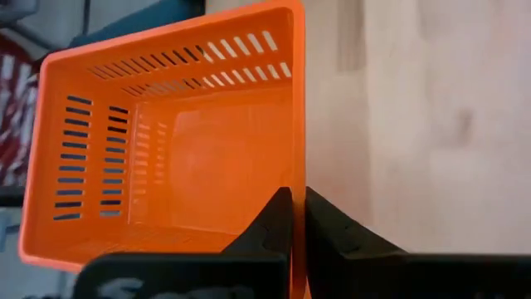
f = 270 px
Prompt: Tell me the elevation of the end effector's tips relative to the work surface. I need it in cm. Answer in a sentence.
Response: The drop is 14.7 cm.

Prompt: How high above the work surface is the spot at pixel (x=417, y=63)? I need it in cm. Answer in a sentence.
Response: Its height is 0.0 cm.

